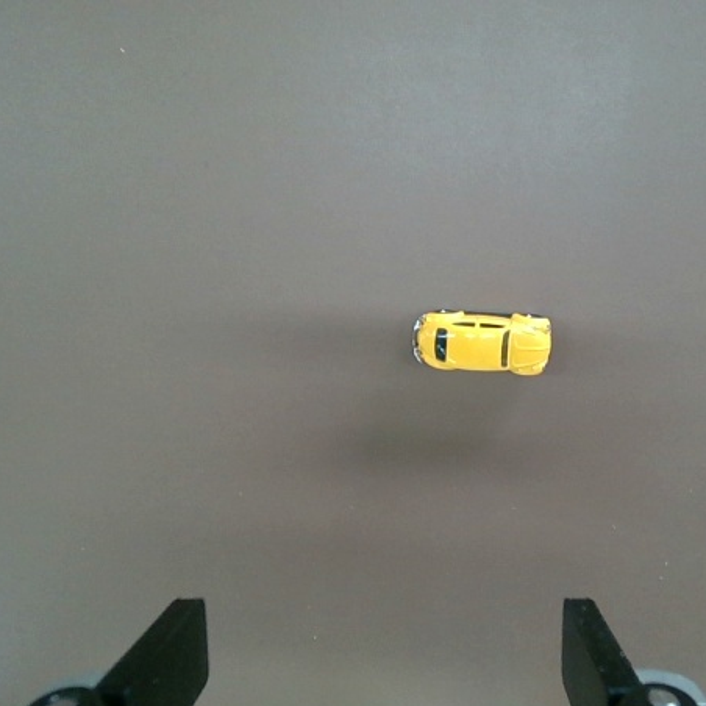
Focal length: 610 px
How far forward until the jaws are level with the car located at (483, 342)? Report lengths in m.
0.313 meters
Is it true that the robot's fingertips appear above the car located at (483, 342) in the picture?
no
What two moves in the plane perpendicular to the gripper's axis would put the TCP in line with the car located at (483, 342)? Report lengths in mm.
right: 55 millimeters / up: 65 millimeters
